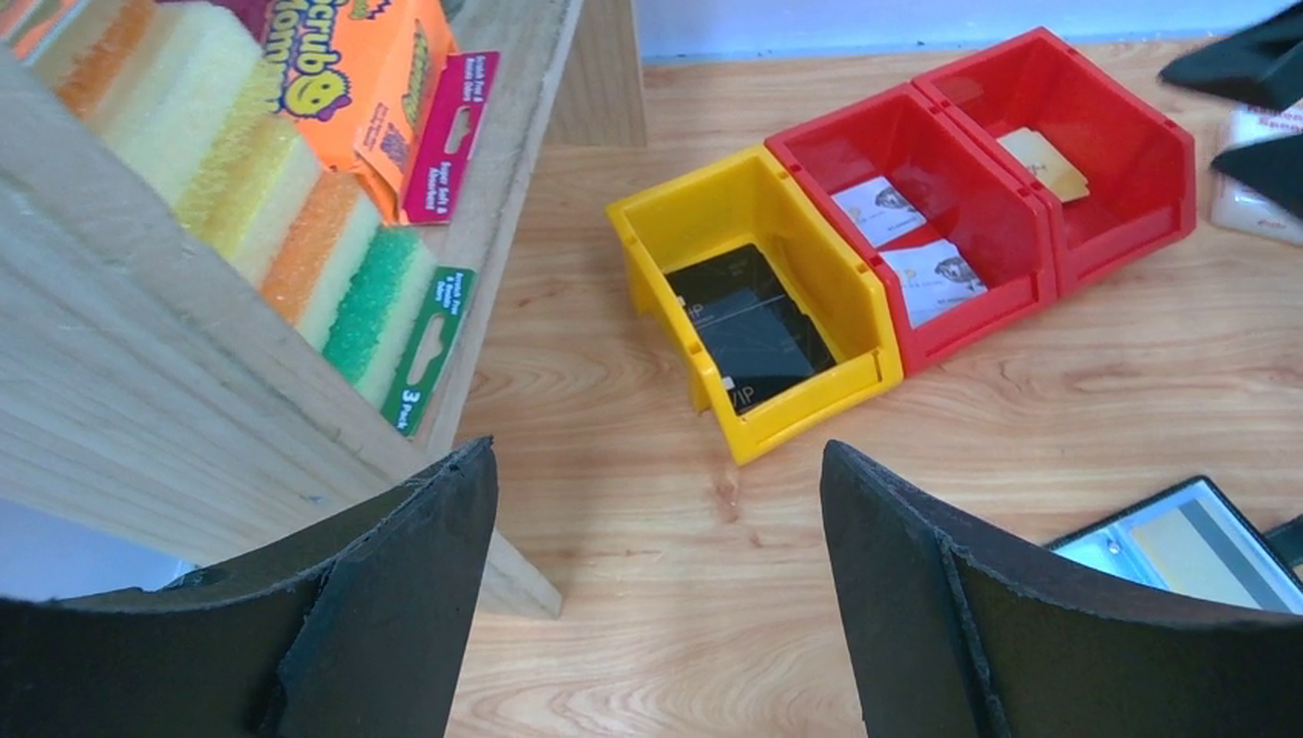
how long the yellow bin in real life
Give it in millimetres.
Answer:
about 179 mm
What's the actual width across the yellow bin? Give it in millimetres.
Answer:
about 121 mm
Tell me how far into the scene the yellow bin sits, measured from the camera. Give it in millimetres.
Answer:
about 467 mm
